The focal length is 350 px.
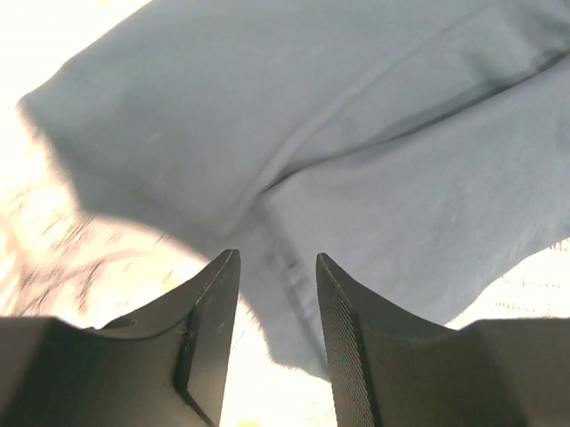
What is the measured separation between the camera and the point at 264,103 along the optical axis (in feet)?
0.596

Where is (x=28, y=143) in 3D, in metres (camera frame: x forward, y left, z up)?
(0.172, 0.124, 0.036)

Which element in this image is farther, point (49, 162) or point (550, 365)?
point (49, 162)

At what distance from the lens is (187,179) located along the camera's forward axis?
0.190 m

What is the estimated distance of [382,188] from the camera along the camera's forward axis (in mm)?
208

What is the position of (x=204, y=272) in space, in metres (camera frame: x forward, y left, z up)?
(0.116, 0.024, -0.019)

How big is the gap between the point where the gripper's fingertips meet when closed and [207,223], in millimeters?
66

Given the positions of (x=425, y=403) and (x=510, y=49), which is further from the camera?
(x=510, y=49)

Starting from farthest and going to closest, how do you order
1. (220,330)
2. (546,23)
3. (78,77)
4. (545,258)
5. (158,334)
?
(545,258) → (546,23) → (78,77) → (220,330) → (158,334)

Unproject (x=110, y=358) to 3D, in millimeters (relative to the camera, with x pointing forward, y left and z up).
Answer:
(45, 22, -19)

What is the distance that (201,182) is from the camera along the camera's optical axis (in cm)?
19.1

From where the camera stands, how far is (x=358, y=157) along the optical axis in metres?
0.200

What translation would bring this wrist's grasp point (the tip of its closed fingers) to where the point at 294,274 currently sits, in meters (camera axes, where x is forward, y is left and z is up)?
(0.070, -0.012, -0.018)

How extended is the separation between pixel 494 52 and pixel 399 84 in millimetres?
57

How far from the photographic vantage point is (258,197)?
19.9 cm

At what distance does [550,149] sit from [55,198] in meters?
0.292

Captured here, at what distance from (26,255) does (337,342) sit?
0.608 ft

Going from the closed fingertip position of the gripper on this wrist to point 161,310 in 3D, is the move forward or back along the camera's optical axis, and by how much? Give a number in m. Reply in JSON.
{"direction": "back", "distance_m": 0.066}

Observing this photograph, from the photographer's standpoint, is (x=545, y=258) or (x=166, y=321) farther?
(x=545, y=258)

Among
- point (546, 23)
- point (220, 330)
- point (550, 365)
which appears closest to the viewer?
point (550, 365)

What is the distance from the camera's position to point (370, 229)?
217mm

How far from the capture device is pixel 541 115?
0.207m

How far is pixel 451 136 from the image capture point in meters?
0.203

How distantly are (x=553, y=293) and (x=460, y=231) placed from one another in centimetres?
10.4

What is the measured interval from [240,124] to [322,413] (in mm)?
222

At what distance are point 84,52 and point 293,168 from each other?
4.60 inches

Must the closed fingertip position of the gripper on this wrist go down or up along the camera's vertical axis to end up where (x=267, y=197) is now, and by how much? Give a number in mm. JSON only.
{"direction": "up", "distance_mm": 29}
